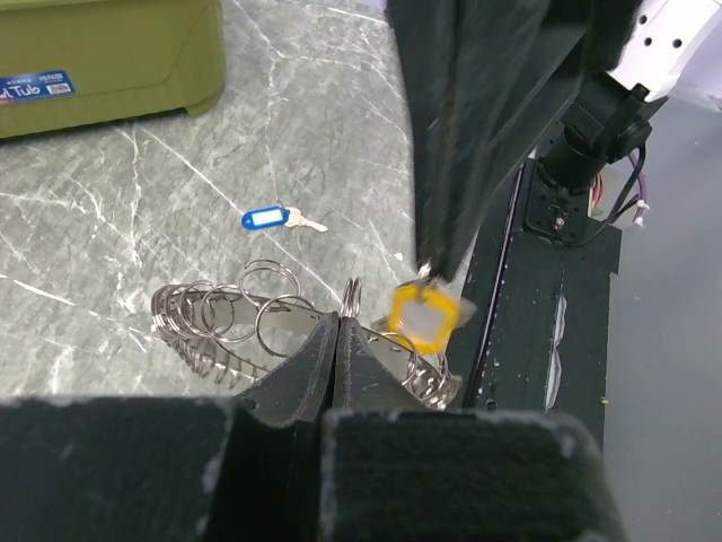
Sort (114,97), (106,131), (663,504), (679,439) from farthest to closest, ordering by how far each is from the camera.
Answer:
(106,131) > (114,97) > (679,439) > (663,504)

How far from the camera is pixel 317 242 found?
1.508ft

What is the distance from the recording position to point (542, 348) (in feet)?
1.398

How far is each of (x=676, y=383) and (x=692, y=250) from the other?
0.180 meters

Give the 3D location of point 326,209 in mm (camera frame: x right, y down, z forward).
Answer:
(-36, -70, 482)

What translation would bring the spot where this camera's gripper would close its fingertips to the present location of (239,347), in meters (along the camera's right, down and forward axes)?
(-0.101, 0.048, 0.244)

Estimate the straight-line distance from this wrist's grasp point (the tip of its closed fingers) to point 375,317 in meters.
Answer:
0.277

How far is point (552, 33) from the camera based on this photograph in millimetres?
121

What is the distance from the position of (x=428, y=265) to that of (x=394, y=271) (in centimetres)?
32.4

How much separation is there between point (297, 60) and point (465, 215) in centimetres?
56.7

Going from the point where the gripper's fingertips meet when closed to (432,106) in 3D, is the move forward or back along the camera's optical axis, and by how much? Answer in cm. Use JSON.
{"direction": "back", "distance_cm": 4.1}

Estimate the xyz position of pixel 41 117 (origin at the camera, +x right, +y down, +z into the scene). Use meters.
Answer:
(-0.324, -0.159, 0.444)

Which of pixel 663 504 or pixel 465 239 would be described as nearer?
pixel 465 239

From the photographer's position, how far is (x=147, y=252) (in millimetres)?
430

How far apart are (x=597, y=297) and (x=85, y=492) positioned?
509 mm

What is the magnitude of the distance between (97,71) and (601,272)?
55.6 cm

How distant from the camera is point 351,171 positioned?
51.3 cm

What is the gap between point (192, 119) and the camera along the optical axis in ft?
1.719

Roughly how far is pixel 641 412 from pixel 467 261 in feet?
0.702

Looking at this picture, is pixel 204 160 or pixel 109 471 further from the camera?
pixel 204 160

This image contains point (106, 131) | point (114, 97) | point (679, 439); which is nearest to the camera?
point (679, 439)

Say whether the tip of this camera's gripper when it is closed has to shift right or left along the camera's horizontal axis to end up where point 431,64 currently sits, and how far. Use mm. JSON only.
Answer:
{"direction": "right", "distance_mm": 23}

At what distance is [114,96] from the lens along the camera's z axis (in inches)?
17.92

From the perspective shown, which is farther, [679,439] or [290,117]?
[290,117]

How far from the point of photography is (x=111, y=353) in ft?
1.241

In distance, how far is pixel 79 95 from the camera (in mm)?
439

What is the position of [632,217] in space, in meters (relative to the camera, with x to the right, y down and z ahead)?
(0.326, -0.067, 0.523)
